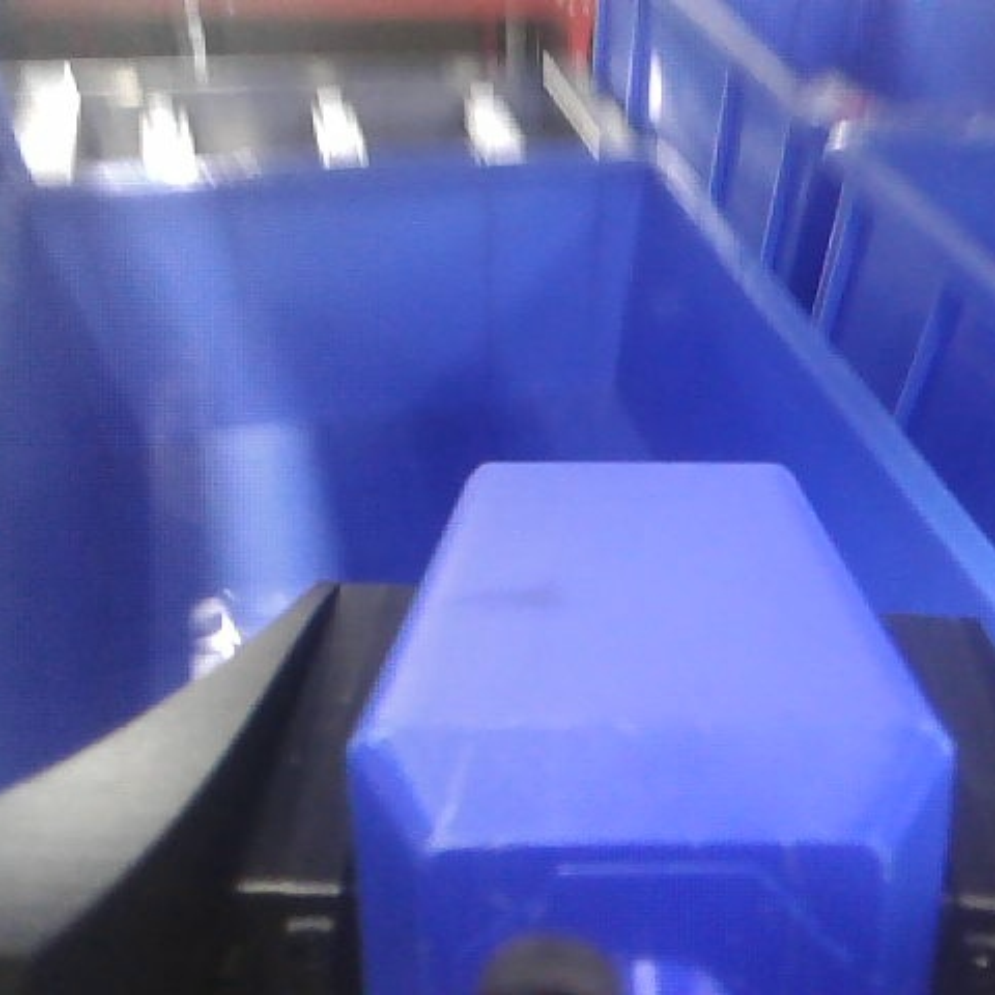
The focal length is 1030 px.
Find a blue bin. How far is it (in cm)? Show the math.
Location: (647, 741)
Edges: (359, 728), (937, 728)
Apparent span = 937 − 359 = 578 px
Real span ≈ 4.1 cm
Distance from the camera = focal length × real span ÷ apparent span = 1030 × 4.1 ÷ 578 = 7.3 cm
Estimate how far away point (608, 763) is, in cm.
7.0
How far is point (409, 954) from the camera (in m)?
0.07
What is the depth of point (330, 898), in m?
0.08
